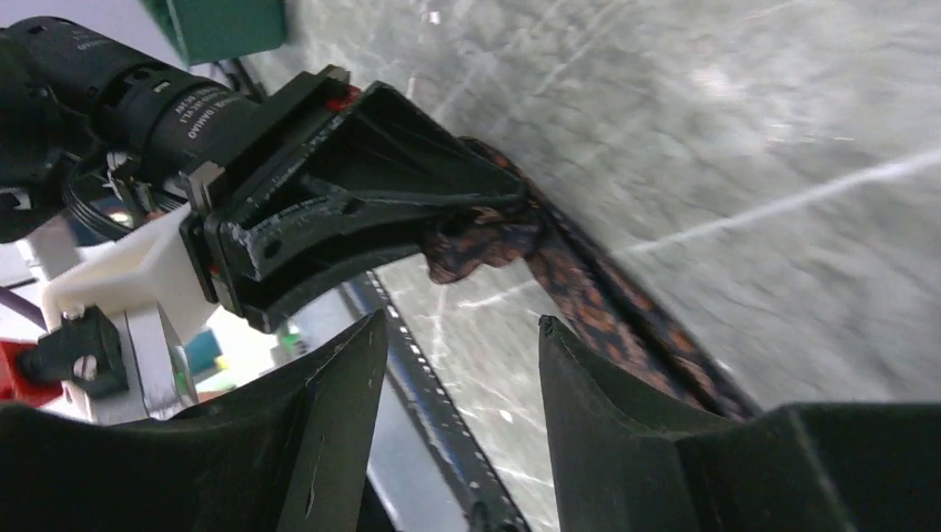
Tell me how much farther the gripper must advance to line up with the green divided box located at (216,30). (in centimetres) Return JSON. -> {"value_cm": 29.9}
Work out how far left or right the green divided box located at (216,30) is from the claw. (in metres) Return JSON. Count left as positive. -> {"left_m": 0.202}
